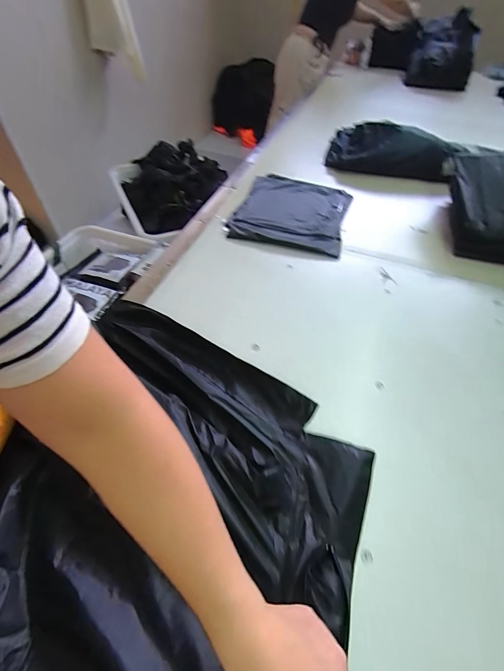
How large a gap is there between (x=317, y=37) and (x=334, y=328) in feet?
5.798

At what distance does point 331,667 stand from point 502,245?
0.856m

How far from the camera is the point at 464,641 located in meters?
0.409

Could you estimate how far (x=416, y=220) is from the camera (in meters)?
0.950

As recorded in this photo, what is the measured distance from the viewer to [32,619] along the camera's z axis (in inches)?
12.24

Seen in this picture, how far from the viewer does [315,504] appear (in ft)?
1.258

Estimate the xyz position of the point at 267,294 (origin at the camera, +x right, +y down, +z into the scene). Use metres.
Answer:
(0.035, -0.092, 0.676)

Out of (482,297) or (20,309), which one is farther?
(482,297)

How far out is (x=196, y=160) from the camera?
1838 millimetres

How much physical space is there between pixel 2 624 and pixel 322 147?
4.332ft

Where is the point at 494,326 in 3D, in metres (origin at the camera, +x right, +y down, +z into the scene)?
(0.478, -0.017, 0.604)

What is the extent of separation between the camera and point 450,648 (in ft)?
1.346

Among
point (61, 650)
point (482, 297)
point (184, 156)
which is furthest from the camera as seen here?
point (184, 156)

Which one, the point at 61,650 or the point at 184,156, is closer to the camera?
the point at 61,650

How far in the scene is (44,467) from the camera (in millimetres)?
390

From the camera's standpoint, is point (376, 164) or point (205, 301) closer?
point (205, 301)

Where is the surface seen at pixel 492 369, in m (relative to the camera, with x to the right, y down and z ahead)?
(0.429, 0.062, 0.546)

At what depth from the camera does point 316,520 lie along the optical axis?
371mm

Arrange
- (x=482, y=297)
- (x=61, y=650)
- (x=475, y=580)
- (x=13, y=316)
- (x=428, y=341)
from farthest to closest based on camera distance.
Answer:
(x=482, y=297)
(x=428, y=341)
(x=475, y=580)
(x=61, y=650)
(x=13, y=316)

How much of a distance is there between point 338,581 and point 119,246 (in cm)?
149.4

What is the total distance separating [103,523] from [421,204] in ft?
3.644

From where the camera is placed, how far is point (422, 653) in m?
0.412

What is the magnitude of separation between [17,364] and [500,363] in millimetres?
696
